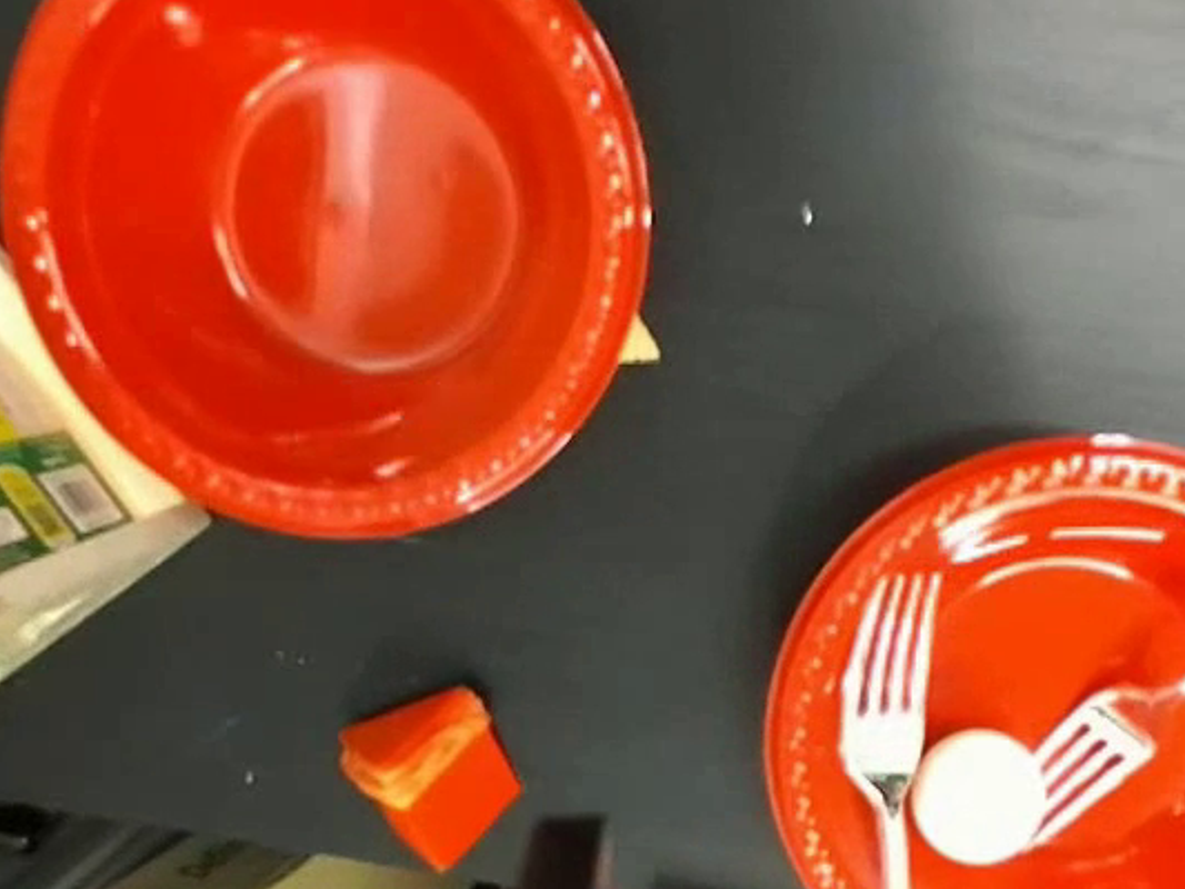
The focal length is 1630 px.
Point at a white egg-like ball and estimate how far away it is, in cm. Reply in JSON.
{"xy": [979, 798], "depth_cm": 49.4}
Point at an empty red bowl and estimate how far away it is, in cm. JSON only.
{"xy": [345, 196], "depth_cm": 48.1}
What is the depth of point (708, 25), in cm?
46.5
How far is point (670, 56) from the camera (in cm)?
46.8
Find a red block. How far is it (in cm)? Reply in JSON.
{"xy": [430, 778], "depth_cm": 48.7}
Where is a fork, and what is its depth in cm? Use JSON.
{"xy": [890, 741], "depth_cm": 46.7}
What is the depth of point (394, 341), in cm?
49.1
